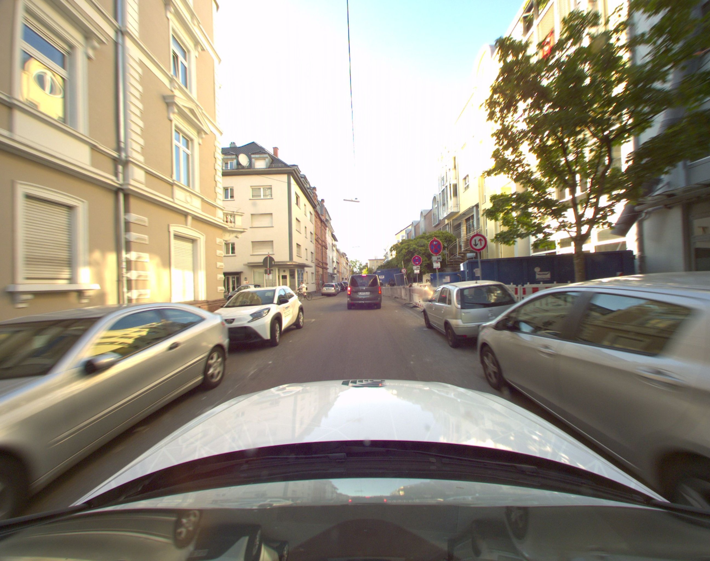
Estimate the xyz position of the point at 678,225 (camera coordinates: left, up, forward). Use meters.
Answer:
(-10.08, 1.68, 8.40)

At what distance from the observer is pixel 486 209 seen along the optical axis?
8.98 m

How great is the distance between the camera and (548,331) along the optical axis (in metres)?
2.66

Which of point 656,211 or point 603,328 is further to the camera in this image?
point 656,211

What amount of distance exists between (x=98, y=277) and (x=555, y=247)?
13.8 metres

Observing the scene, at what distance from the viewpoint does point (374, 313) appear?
1239 cm

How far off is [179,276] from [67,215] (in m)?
3.84

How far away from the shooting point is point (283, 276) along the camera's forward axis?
103 feet

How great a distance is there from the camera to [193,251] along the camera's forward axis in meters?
10.6

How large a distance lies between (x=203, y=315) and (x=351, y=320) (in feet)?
21.2

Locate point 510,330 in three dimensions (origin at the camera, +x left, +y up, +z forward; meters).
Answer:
(-1.82, -0.61, 3.21)

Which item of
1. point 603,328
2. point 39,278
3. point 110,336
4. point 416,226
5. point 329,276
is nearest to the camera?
point 603,328

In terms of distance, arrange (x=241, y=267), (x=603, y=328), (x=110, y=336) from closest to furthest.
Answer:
1. (x=603, y=328)
2. (x=110, y=336)
3. (x=241, y=267)

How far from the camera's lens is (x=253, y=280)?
2616 centimetres

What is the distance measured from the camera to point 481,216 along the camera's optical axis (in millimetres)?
9246

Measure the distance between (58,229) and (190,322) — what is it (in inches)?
207

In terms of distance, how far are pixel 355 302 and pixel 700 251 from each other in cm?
1329

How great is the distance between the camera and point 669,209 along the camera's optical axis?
8617mm

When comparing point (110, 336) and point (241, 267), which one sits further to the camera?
point (241, 267)

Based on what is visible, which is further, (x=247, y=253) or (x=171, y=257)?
(x=247, y=253)

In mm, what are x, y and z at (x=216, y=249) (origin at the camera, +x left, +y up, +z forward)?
(6381, 1307, 11829)

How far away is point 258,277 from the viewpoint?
26213mm

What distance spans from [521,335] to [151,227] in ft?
32.8
